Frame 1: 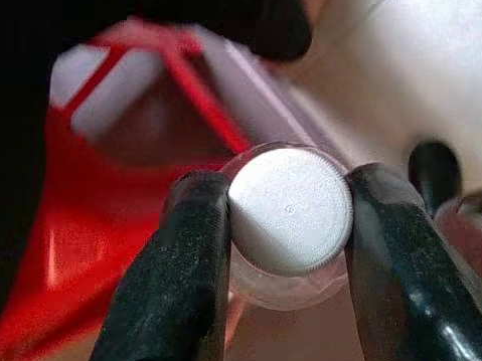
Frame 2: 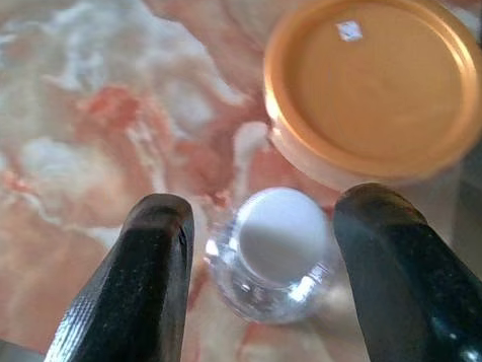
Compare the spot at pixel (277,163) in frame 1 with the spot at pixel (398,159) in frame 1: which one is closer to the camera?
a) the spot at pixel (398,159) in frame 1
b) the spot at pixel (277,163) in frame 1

b

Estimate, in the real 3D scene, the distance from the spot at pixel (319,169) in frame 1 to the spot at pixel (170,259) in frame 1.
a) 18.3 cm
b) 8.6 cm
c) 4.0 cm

c

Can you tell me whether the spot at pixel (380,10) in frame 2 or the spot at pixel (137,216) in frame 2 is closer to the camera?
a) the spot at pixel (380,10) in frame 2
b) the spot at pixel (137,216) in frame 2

b

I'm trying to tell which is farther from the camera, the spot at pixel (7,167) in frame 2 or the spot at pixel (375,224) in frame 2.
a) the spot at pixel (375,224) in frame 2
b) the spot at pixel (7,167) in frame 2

b

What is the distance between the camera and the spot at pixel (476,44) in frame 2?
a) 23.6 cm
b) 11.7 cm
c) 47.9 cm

a

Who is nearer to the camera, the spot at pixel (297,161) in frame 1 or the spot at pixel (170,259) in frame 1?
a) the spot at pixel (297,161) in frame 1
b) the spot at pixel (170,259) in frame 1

b

